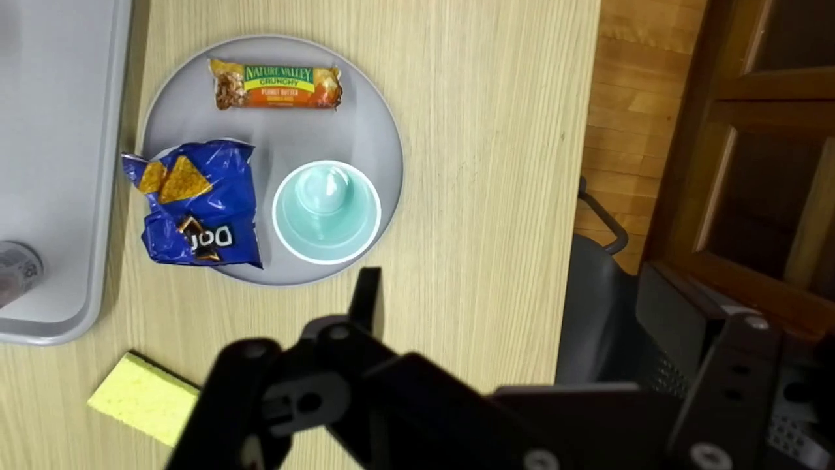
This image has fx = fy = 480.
Estimate the distance between the camera and the round grey plate. Answer: 0.513 meters.
The wrapped granola bar — how long is it? Answer: 0.119 meters.
I'm wondering whether the wrapped granola bar is less wide than 0.05 meters. Answer: Yes.
How far away does the green cup sit from the point where this was shot? Answer: 0.516 meters.
Give me the range from the camera to the blue chip bag. Answer: 0.460 meters.
